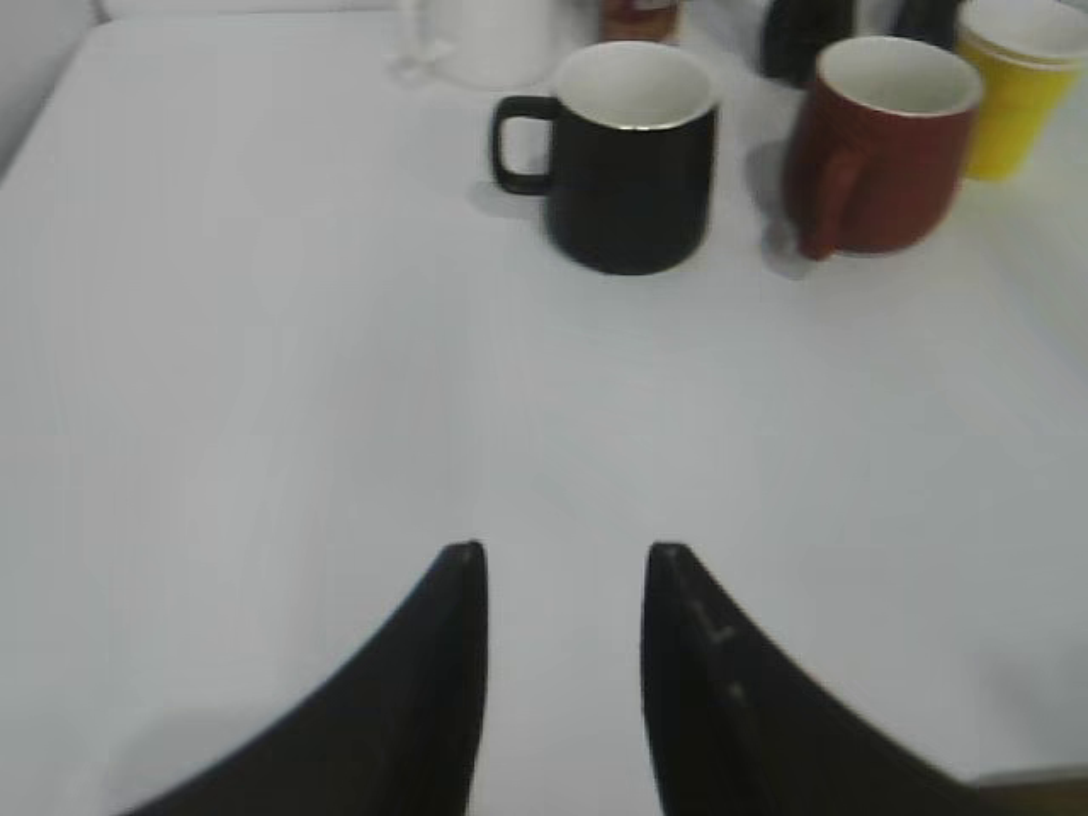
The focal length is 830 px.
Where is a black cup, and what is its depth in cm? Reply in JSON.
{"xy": [626, 153], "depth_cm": 38.6}
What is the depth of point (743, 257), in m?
0.443
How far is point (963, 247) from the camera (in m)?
0.450
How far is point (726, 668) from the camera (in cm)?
8.4
